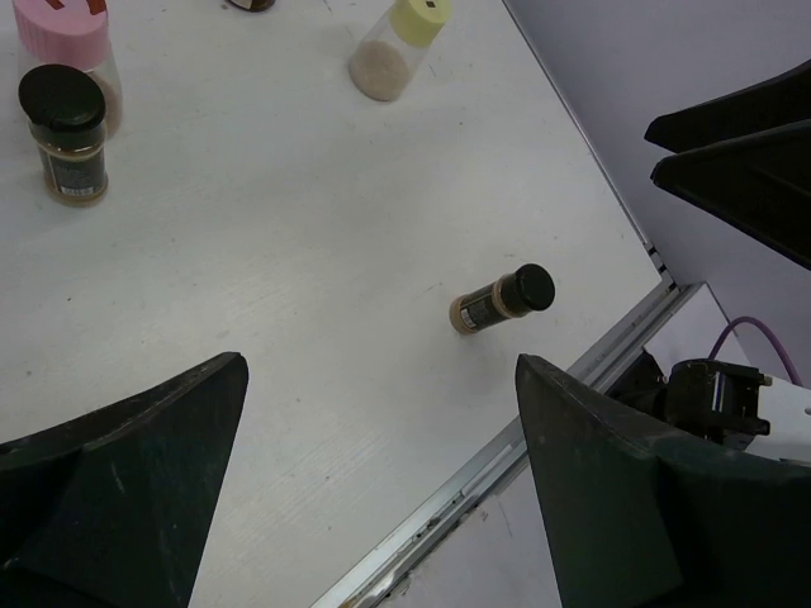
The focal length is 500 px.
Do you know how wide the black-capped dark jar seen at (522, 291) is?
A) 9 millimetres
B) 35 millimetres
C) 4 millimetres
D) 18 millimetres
B
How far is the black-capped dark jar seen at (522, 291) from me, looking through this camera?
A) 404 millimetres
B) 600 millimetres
A
